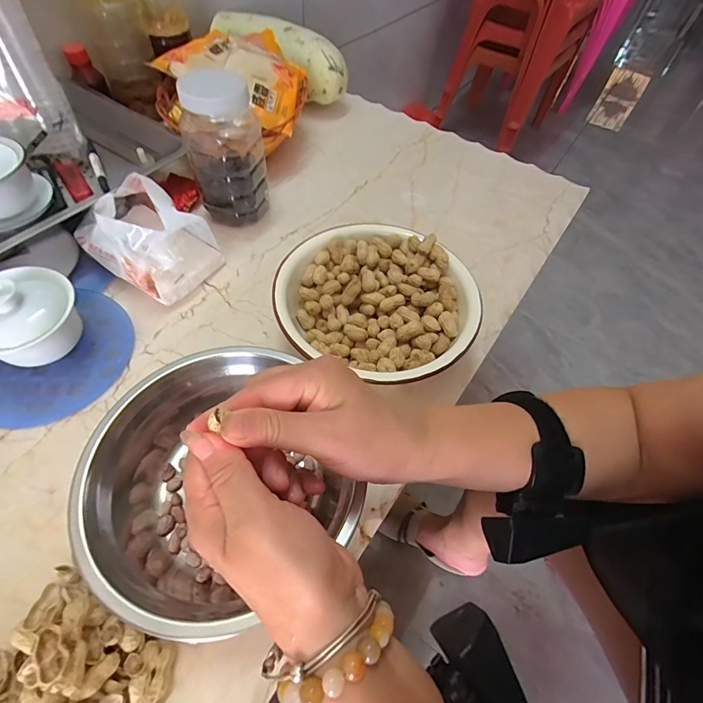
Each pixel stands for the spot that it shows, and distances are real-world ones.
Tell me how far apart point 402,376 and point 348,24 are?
1.32 metres

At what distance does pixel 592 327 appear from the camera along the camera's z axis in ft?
3.56

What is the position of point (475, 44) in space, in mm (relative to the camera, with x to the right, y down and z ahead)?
(448, -1110, 1389)

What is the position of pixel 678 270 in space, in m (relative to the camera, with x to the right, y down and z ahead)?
(1.096, -0.272, 1.288)

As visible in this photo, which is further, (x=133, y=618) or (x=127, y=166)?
(x=127, y=166)

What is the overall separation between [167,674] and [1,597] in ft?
0.44

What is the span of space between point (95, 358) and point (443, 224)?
44.7cm

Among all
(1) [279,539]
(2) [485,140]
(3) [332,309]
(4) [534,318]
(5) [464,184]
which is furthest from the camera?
(2) [485,140]

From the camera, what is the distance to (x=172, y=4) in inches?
22.35

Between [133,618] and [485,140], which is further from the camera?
[485,140]

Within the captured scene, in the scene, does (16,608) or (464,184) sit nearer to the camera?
(16,608)

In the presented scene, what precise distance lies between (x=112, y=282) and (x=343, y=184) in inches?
13.03

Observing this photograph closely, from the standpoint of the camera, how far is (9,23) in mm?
388

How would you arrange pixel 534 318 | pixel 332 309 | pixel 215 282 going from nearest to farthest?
pixel 332 309 → pixel 215 282 → pixel 534 318

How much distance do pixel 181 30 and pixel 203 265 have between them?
44.3 centimetres

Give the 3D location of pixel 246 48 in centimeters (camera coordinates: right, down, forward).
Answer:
(-14.9, -43.1, 54.5)

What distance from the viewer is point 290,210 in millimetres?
524

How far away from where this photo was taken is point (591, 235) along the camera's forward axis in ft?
4.39

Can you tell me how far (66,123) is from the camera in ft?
1.44

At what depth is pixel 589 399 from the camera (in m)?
0.29

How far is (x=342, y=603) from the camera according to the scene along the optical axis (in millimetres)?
172

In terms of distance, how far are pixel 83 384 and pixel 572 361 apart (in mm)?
1073

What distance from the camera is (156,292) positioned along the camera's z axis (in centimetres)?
39.4
